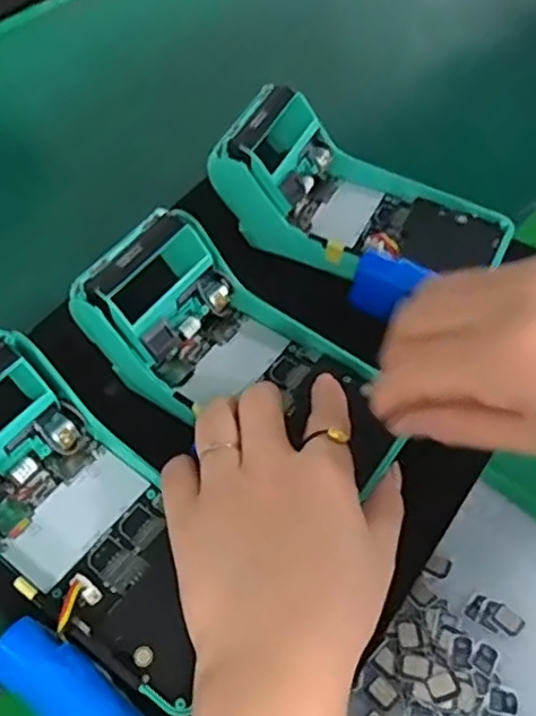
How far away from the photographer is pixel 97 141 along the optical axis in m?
0.99

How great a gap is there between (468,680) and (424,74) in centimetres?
127.9

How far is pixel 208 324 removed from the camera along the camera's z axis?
0.37 m

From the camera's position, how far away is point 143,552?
283 mm

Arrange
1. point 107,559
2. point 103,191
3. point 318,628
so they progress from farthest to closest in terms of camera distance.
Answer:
point 103,191 > point 107,559 > point 318,628

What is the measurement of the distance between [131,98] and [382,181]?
0.71 meters

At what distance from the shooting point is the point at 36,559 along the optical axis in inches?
11.11

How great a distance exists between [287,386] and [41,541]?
14.1 cm

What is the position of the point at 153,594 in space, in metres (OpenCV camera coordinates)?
(-0.050, 0.103, 0.275)

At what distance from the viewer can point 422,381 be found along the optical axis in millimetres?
257

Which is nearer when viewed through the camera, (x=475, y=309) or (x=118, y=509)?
(x=475, y=309)

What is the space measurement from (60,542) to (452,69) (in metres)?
1.29

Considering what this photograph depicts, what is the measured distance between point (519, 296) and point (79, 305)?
0.638 ft

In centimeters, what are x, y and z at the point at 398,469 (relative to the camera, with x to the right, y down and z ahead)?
(6.3, 5.5, 31.3)

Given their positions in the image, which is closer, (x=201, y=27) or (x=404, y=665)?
(x=404, y=665)

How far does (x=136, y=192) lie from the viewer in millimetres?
1050

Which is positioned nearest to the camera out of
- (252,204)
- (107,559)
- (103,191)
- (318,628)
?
(318,628)

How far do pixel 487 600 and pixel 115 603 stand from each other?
0.571 feet

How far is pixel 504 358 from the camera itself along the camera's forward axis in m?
0.24

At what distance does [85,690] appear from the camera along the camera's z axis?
24.2cm

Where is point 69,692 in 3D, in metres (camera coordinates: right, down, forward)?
(-0.077, 0.129, 0.240)

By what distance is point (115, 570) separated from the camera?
281mm

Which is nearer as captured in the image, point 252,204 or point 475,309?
point 475,309
